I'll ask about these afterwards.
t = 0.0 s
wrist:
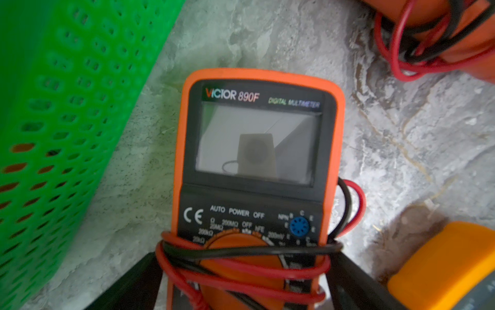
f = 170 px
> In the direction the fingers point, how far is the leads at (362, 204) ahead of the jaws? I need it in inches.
About 1.0 in
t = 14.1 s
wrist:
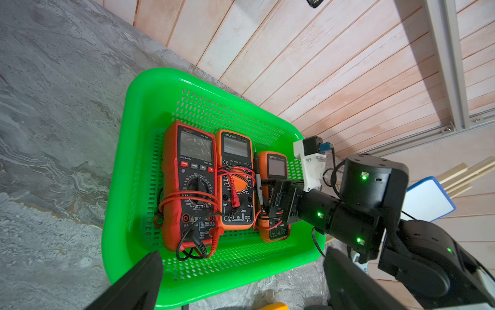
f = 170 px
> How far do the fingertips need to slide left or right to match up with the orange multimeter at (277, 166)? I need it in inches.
Right by 2.9 in
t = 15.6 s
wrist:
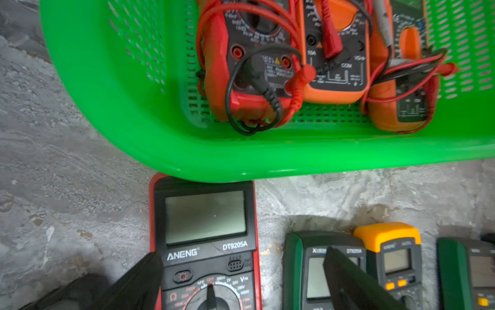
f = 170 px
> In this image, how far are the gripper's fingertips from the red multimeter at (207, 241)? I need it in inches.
About 1.9 in
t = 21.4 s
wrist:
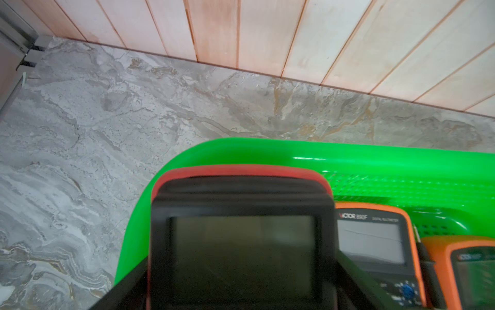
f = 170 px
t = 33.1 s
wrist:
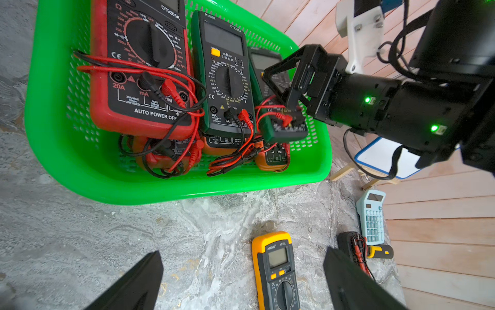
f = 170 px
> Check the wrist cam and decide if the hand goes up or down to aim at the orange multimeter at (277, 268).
Down
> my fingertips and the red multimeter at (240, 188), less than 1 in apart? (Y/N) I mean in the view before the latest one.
N
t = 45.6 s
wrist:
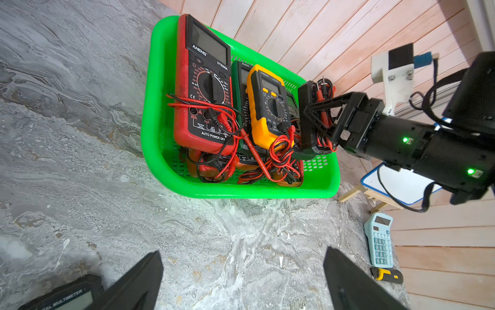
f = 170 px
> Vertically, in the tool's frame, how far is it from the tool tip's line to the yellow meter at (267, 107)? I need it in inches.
Up by 1.4 in
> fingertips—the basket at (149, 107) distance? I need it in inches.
About 7.0 in
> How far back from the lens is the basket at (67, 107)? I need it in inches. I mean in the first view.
About 2.9 in
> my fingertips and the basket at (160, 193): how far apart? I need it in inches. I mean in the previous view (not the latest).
About 3.6 in
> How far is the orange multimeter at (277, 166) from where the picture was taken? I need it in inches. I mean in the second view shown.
About 14.7 in
